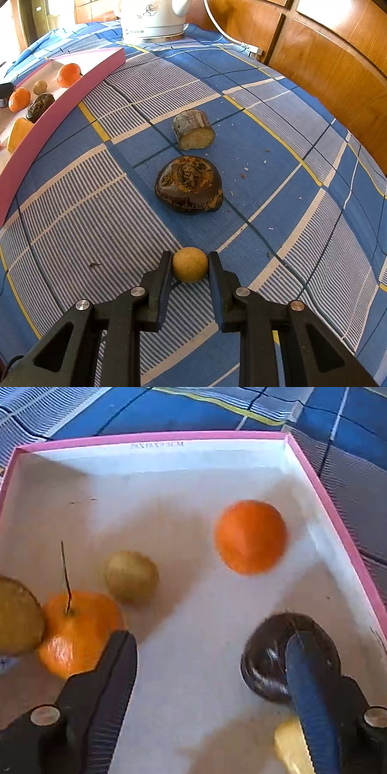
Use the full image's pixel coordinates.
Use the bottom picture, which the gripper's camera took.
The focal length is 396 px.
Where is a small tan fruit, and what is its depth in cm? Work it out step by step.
Location: (132, 576)
Opposite edges: (103, 578), (159, 578)
Apparent span = 159 - 103 = 56 px
Physical span ~ 2.9 cm
Depth = focal length * physical span / apparent span = 396 * 2.9 / 56 = 20.5 cm
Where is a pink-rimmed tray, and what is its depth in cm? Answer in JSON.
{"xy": [192, 666], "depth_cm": 17.9}
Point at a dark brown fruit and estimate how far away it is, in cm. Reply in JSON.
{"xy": [268, 657], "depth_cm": 16.1}
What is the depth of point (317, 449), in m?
0.308
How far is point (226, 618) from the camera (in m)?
0.198
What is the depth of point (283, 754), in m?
0.145
